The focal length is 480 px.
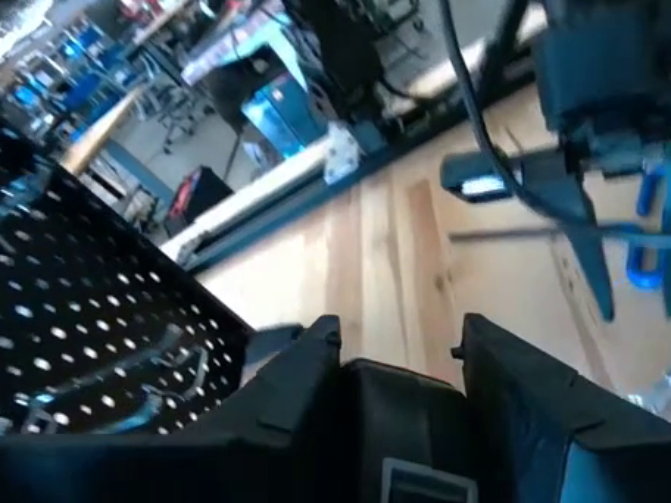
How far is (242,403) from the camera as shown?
0.217 ft

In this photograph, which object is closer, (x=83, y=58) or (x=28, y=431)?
(x=28, y=431)

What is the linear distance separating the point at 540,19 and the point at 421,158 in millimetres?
217

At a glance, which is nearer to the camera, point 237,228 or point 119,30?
point 237,228

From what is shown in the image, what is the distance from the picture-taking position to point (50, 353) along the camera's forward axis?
1.040 ft

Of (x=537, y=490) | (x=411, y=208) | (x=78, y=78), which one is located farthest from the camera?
(x=78, y=78)

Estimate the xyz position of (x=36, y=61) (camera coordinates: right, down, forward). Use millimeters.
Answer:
(-2700, -1725, 4464)

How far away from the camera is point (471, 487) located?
0.073m

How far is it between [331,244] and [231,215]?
25.5 cm

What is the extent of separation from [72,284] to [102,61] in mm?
5185

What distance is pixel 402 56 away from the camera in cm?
299.7

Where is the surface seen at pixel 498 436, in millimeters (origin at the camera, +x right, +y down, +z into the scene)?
(29, 33, 83)

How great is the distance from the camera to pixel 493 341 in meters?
0.088

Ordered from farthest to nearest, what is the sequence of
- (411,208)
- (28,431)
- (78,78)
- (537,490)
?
(78,78)
(411,208)
(28,431)
(537,490)

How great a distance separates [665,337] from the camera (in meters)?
0.262

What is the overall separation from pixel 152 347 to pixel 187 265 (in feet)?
1.149

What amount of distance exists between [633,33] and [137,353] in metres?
0.372

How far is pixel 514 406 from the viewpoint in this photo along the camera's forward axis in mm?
76

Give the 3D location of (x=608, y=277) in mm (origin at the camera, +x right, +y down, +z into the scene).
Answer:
(136, 13, 229)

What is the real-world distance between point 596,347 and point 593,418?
0.261 metres

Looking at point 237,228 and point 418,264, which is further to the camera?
point 237,228

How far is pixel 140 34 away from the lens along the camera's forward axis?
15.889ft

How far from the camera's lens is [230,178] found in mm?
3497
